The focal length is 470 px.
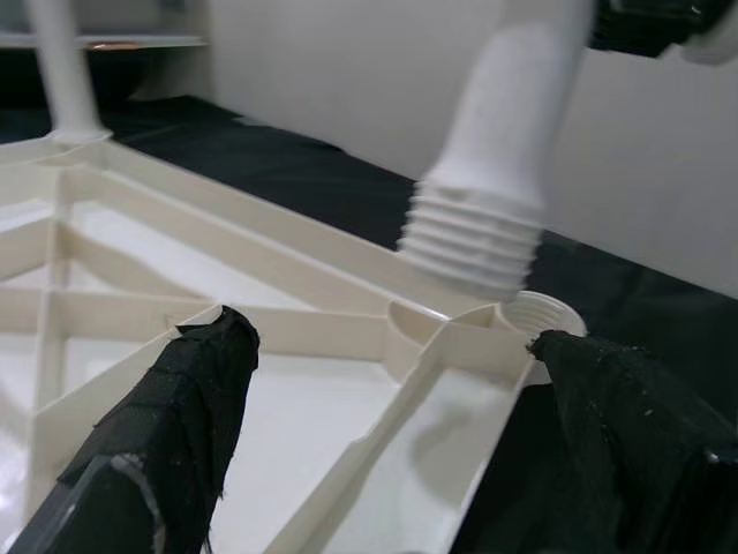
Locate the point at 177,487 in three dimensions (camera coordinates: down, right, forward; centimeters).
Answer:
(2.9, -2.8, 6.6)

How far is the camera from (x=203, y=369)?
0.076 meters

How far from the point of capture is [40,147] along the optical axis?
0.416 meters

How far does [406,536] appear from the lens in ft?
0.566

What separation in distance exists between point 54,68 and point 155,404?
0.471 meters

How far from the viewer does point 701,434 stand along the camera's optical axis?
6.2 cm

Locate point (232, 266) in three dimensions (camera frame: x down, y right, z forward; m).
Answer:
(-0.010, -0.100, 0.329)

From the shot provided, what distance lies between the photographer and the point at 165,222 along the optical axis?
361 millimetres

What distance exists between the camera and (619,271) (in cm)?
43.2

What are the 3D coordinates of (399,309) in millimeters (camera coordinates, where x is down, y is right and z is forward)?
(17, 14, 273)

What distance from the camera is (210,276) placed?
318 millimetres

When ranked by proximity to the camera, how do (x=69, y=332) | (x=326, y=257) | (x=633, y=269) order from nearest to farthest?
1. (x=69, y=332)
2. (x=326, y=257)
3. (x=633, y=269)

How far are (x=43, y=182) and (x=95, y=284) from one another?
167 millimetres

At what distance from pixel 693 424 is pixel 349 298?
239 mm

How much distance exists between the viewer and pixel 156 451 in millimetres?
61

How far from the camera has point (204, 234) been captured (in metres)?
0.345

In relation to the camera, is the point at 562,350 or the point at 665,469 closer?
the point at 665,469

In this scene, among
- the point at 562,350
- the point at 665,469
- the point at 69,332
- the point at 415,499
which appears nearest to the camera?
the point at 665,469

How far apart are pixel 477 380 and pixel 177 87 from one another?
0.813 metres

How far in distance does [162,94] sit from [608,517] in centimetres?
95.7

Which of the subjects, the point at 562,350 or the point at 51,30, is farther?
the point at 51,30

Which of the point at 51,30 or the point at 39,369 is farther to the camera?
the point at 51,30
